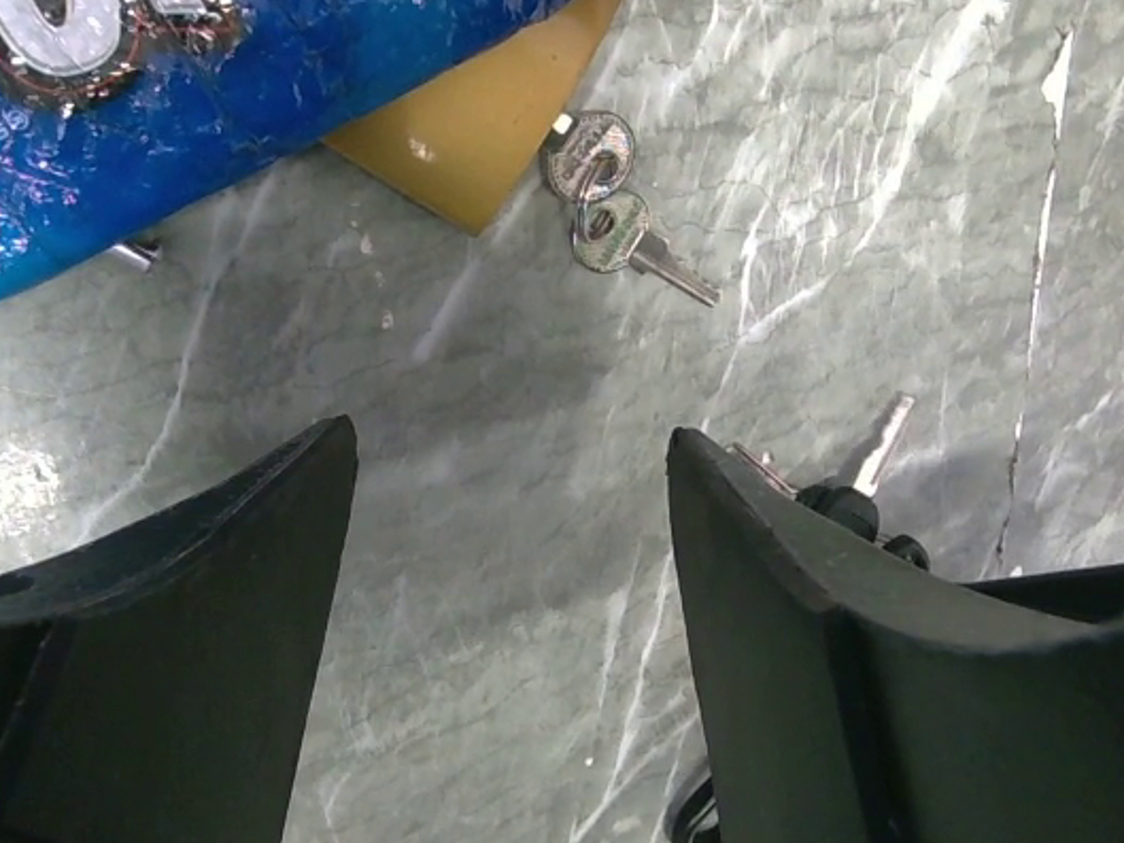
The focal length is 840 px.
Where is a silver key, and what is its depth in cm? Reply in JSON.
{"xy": [591, 147], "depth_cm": 16.9}
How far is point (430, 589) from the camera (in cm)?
19.1
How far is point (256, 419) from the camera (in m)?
0.166
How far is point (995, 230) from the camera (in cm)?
23.7
